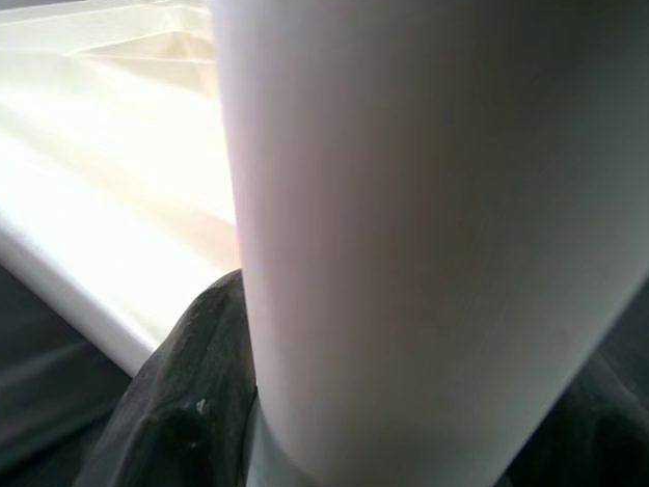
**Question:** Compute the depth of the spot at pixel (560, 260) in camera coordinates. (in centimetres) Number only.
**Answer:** 5.2

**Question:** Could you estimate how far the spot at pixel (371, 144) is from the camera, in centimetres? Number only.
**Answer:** 4.7

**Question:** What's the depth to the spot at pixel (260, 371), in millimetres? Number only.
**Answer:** 63

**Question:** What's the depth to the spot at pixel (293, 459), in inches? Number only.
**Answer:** 2.4

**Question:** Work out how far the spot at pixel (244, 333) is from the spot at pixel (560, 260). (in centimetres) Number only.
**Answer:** 4.5

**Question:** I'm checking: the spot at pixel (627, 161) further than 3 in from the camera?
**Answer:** No

